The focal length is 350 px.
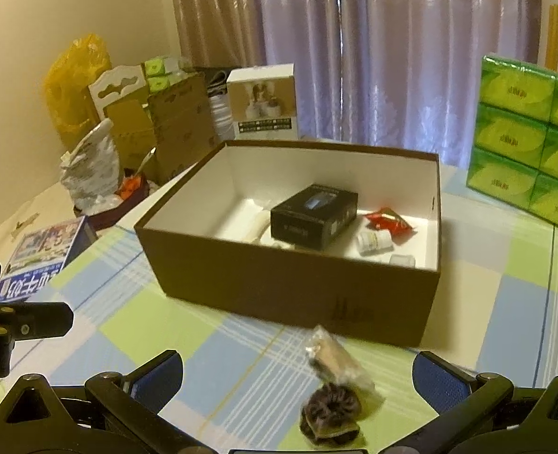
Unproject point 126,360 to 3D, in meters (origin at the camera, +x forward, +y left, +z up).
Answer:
(0.379, 0.189, -0.158)

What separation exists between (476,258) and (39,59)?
1916mm

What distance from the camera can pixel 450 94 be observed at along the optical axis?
127.5 cm

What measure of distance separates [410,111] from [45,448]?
5.424 ft

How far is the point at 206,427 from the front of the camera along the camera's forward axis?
0.30 meters

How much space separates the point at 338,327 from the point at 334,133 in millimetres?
1440

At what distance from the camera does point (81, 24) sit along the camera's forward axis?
1404mm

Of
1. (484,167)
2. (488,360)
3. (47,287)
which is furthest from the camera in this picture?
(484,167)

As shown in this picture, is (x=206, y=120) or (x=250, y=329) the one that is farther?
(x=206, y=120)

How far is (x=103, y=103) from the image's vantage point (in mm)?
1396

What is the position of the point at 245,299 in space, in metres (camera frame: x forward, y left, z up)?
(0.400, 0.039, -0.083)

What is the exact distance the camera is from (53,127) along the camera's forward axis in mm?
1507

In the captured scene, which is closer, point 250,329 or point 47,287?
point 250,329

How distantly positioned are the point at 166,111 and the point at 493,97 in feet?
3.81

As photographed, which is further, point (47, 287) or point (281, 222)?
point (47, 287)

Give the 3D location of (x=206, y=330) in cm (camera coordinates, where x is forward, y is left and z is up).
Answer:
(41.0, 9.0, -12.5)

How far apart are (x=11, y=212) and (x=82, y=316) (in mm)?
1472

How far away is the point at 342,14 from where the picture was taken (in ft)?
4.28

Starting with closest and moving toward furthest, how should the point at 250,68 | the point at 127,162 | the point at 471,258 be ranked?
the point at 471,258
the point at 250,68
the point at 127,162

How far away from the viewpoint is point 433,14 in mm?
1136

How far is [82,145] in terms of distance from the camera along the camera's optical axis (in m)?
1.14

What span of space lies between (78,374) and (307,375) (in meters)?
0.29

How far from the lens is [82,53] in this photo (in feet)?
4.44
